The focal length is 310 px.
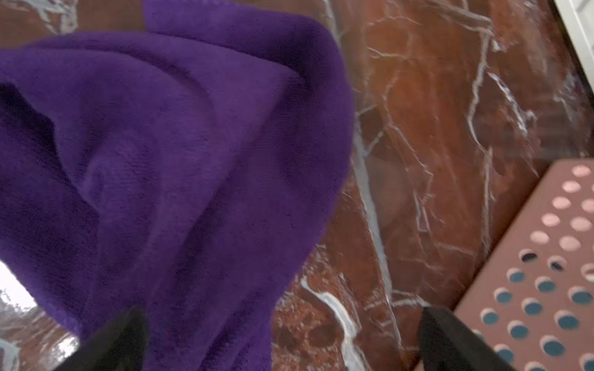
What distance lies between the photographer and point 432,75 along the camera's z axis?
18.6cm

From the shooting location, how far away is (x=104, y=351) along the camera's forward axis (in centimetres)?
7.8

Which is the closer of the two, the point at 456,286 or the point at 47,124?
the point at 47,124

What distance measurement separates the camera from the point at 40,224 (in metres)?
0.10

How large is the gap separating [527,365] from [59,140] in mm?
216

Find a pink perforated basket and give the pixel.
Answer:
(585,271)

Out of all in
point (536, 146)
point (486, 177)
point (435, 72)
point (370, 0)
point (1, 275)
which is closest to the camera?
point (1, 275)

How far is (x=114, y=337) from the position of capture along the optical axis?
8.2 centimetres

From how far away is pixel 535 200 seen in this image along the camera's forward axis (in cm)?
22.2

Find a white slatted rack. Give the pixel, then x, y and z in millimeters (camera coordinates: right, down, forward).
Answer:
(585, 2), at (205, -122, 217)

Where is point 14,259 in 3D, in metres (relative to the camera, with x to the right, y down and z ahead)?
(-0.098, 0.024, 0.104)

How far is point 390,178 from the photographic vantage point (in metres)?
0.18

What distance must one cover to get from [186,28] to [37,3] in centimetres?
5.4

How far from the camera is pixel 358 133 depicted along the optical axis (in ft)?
0.55

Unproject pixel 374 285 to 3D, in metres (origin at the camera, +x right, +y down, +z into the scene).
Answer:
(0.042, 0.050, 0.178)

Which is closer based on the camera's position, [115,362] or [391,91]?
[115,362]

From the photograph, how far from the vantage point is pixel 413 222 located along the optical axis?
0.19 meters

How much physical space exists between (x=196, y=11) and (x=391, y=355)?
0.19 m

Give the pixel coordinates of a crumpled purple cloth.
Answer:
[149,162]

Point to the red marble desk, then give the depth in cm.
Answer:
(437, 69), 18.7 cm

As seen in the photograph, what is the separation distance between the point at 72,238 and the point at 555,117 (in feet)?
1.02
